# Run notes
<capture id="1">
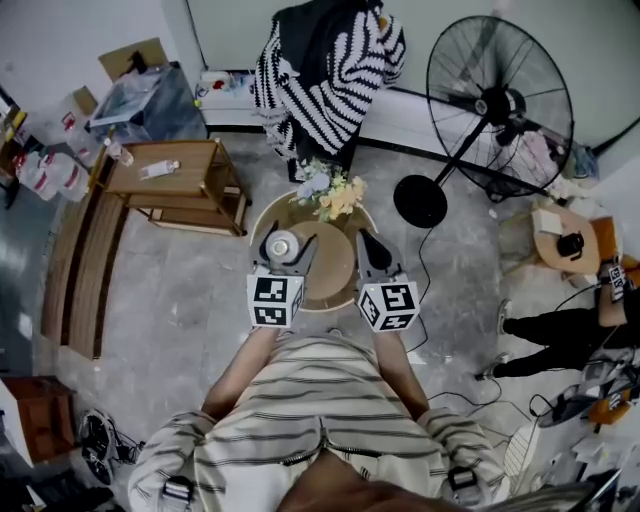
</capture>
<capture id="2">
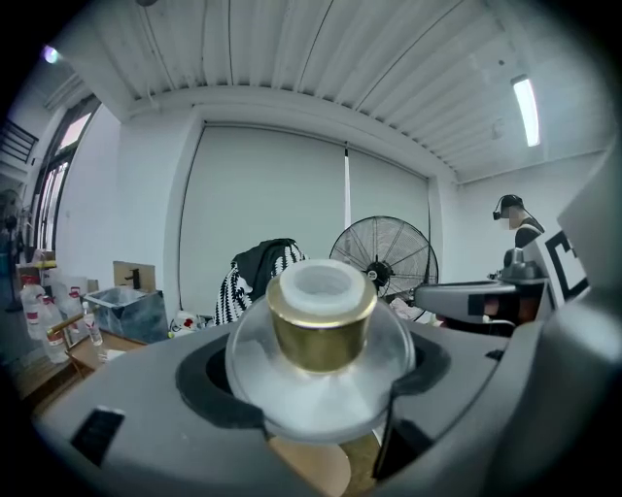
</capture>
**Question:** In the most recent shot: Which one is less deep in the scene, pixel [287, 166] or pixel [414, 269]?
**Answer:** Pixel [414, 269].

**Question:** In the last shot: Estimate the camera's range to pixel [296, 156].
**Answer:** Approx. 1.39 meters.

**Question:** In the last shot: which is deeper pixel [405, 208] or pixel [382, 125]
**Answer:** Pixel [405, 208].

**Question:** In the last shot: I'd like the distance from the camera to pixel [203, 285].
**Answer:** Approx. 1.12 meters.

